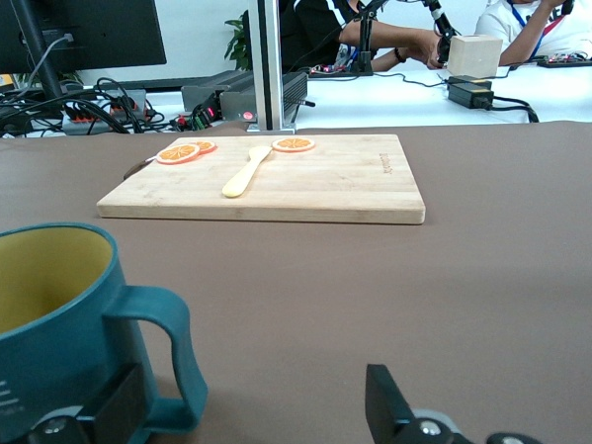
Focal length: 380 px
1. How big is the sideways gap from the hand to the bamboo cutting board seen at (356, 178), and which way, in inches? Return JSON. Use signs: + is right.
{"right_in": 3.7}
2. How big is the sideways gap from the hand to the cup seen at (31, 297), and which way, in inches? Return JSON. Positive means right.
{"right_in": -4.5}
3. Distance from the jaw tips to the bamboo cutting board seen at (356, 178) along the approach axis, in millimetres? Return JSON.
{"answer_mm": 259}
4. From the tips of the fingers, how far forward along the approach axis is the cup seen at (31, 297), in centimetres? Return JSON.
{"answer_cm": 2.8}
